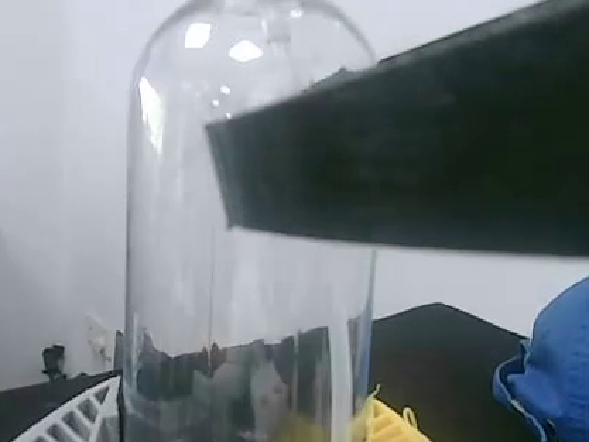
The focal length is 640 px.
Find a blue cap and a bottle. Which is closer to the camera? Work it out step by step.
Blue cap: pixel (588, 381), depth ≈ 50.3 cm
Bottle: pixel (249, 324), depth ≈ 10.1 cm
Depths: 10.1 < 50.3
Answer: bottle
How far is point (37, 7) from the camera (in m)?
1.88
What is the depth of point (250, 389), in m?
0.10
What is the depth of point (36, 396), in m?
0.55
